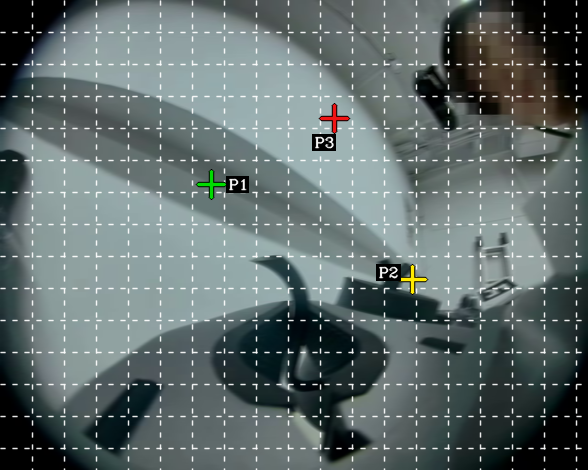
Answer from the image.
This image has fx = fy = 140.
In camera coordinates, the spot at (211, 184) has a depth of 368 millimetres.
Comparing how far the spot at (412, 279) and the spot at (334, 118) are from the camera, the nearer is the spot at (334, 118).
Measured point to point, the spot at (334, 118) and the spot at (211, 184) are 634 millimetres apart.
